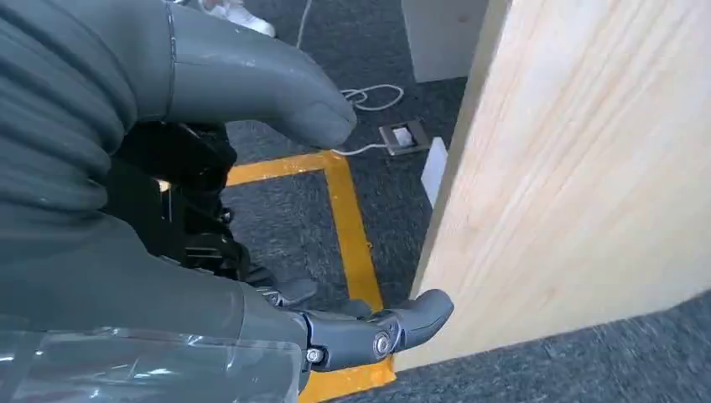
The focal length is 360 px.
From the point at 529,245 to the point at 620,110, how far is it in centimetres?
15.2

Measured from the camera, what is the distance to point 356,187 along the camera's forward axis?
0.880 meters

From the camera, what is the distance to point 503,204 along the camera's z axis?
25.6cm

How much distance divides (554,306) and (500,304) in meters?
0.127

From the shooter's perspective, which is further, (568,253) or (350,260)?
(350,260)

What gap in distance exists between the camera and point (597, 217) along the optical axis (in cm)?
30.6

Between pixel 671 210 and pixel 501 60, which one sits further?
pixel 671 210

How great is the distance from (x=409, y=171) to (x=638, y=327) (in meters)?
0.568

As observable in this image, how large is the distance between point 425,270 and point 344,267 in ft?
1.510

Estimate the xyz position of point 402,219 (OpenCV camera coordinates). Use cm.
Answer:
(10.5, 3.5, 83.3)

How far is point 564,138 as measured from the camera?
0.210 meters

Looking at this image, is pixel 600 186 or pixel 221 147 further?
pixel 221 147

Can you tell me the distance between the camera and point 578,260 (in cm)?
38.2

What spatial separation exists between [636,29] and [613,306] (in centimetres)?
59.1

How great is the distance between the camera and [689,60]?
181mm

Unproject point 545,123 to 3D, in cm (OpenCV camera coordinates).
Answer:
(10.3, -4.4, 19.6)

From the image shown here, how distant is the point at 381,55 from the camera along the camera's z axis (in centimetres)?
117.5

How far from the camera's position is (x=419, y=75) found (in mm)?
1095

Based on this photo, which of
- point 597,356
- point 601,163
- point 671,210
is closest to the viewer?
point 601,163

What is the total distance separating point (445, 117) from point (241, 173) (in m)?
0.574

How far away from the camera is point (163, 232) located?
27.5 cm

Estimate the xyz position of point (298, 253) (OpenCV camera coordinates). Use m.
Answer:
(-0.125, 0.107, 0.781)

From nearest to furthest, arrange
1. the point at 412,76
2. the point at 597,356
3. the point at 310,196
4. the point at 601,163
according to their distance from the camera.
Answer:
the point at 601,163
the point at 597,356
the point at 310,196
the point at 412,76
